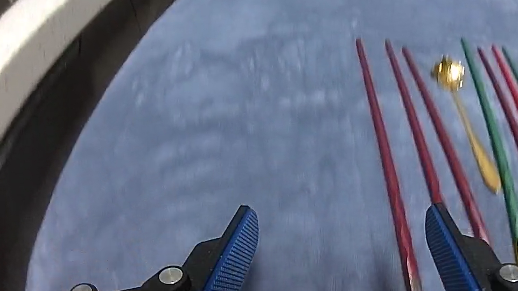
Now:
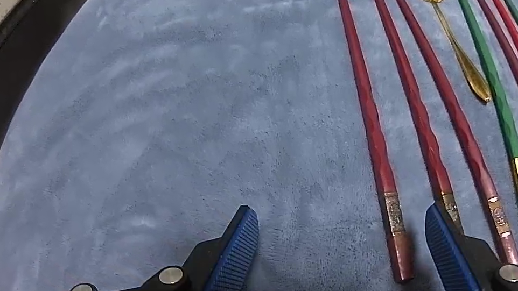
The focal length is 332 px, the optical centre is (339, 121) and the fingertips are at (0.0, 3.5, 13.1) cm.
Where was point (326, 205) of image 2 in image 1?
[362, 288]
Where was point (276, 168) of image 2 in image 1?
[320, 259]
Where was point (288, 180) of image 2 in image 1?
[331, 269]
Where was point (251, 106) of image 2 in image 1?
[295, 202]
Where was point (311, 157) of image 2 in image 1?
[349, 249]
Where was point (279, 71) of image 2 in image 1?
[318, 169]
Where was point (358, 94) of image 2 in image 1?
[387, 190]
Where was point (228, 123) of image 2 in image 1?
[276, 217]
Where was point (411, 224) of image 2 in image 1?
out of view
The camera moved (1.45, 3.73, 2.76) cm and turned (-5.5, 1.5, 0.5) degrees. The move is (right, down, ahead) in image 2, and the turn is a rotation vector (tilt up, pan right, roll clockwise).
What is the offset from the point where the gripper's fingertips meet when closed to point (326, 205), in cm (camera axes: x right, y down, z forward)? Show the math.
Match in image 1: (362, 288)
Lens distortion: too large to triangulate
Estimated depth ≈ 14.2 cm
Right of the camera = (x − centre x) × depth / focal length = (326 − 339) × 14.2 / 332 = -0.6 cm
Down from the camera = (y − centre y) × depth / focal length = (205 − 121) × 14.2 / 332 = 3.6 cm
Offset = (right, down, depth) − fingertips = (-0.6, 3.6, 14.2) − (0.0, 3.5, 13.1) = (-0.6, 0.1, 1.1) cm
Would closing now pinch that exact spot? maybe
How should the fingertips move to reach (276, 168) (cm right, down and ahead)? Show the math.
Match in image 1: (320, 259)
Lens distortion: too large to triangulate
Estimated depth ≈ 14.9 cm
Right of the camera = (x − centre x) × depth / focal length = (276 − 339) × 14.9 / 332 = -2.8 cm
Down from the camera = (y − centre y) × depth / focal length = (168 − 121) × 14.9 / 332 = 2.1 cm
Offset = (right, down, depth) − fingertips = (-2.8, 2.1, 14.9) − (0.0, 3.5, 13.1) = (-2.8, -1.4, 1.8) cm
Would closing now pinch that exact spot? no
